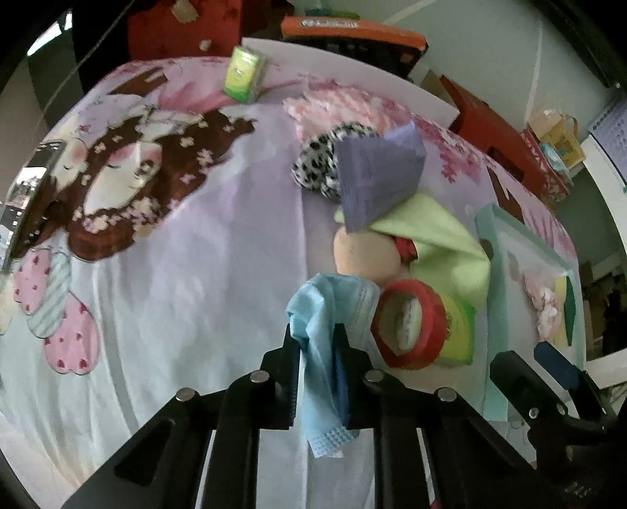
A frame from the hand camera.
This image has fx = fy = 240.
**Question:** Checking: how far is the green cloth at [443, 243] from my camera right now (inches)? Return JSON.
**Answer:** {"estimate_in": 5.8}

**Question:** What depth does the camera see the purple packet at [376, 176] at (inches)? Return JSON.
**Answer:** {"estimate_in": 5.5}

**Question:** What's the camera depth reading for the light blue face mask at [319, 313] (inches)? Return JSON.
**Answer:** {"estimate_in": 4.2}

**Question:** Checking: how far is the peach plush at [365, 255] from my camera right now (inches)? Return JSON.
**Answer:** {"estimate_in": 6.2}

**Question:** Is it the small green box at [243, 74] or the red tape roll at [408, 325] that's farther from the camera? Return JSON.
**Answer:** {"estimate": "small green box"}

**Question:** Would you say the surface at [142, 240] or the surface at [206, 110] is farther from the camera? Return JSON.
**Answer:** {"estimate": "surface at [206, 110]"}

